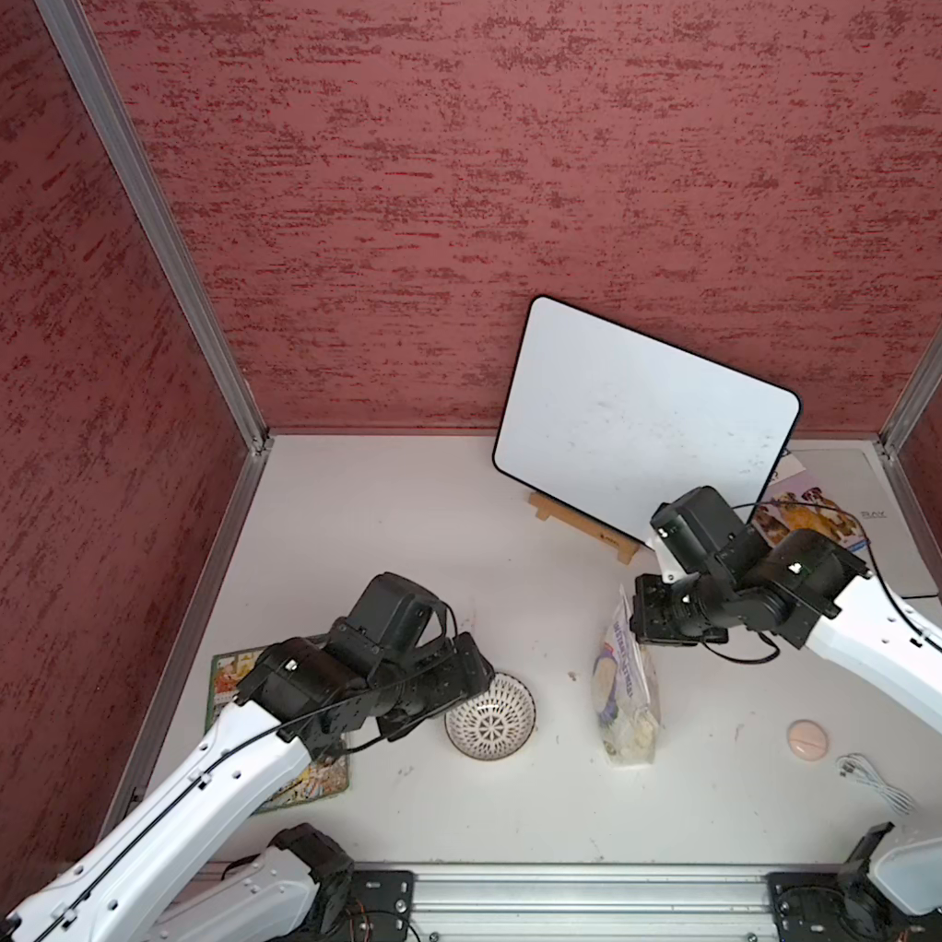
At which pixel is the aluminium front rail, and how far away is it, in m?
(523, 895), 0.774 m
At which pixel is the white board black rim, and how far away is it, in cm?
(617, 423), 97.7 cm
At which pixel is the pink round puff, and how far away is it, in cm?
(807, 739), 86.5 cm
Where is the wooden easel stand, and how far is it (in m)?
(547, 509), 1.073 m
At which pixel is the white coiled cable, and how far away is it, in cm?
(859, 767), 84.3 cm
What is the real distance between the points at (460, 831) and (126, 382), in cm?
72.9
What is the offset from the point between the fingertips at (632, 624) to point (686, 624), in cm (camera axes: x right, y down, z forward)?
3.5, -2.3, -12.1
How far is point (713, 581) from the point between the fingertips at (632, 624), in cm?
18.4
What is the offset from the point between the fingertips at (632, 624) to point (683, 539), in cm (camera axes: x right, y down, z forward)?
2.1, -10.8, -17.4
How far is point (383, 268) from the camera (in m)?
1.008
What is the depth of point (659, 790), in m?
0.846
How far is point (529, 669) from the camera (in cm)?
94.4
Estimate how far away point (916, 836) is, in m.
0.609
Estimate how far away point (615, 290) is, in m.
1.038
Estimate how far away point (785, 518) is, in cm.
109.5
